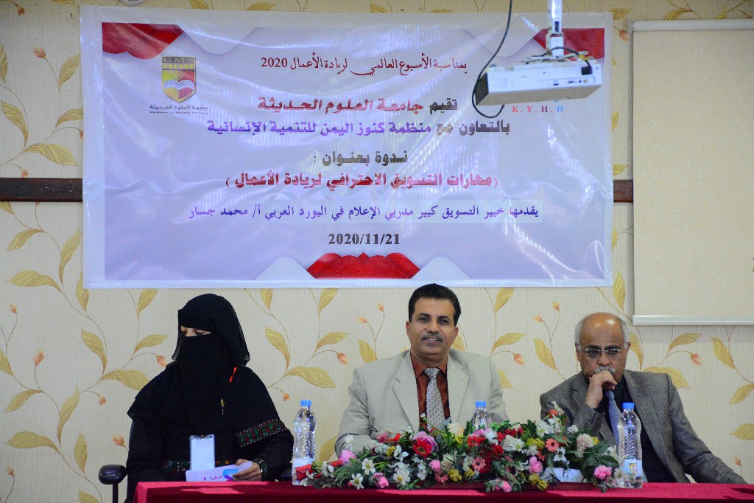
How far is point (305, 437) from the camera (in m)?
7.366
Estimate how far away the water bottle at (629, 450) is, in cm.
727.0
